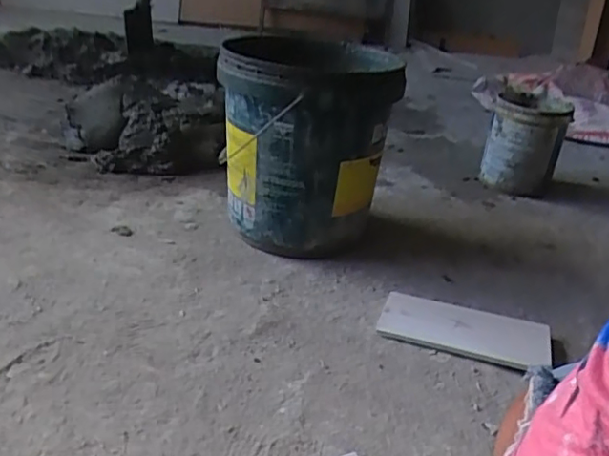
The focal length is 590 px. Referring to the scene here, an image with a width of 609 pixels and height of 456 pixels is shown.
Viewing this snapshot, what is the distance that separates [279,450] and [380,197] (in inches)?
26.23

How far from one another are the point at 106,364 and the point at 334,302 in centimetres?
33.9

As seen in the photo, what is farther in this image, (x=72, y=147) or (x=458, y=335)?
(x=72, y=147)

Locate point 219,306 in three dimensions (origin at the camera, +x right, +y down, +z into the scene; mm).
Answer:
(-123, 114, 847)

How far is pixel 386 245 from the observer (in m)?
1.033

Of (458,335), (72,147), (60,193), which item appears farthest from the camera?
(72,147)

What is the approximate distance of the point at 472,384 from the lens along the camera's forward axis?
2.501 feet

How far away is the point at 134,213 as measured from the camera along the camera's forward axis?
1051 mm

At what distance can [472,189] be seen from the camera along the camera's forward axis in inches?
51.88

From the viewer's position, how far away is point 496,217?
1.207 m

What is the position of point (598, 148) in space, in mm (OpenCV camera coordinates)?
(805, -219, 1607)

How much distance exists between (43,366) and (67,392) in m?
0.057

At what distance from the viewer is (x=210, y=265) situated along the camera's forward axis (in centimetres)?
93.4

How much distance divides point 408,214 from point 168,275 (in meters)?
0.514

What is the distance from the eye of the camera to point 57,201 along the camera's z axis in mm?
1072

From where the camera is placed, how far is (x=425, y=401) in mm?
730

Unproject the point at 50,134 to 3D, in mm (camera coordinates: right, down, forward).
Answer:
(-570, -211, 1313)

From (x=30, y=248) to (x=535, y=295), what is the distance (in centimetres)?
80.5

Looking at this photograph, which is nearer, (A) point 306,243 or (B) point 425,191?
(A) point 306,243

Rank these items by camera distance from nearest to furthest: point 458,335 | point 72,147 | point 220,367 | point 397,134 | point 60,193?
point 220,367 → point 458,335 → point 60,193 → point 72,147 → point 397,134

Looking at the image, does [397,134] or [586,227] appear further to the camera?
[397,134]

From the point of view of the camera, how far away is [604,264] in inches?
42.03

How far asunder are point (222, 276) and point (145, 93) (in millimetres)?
608
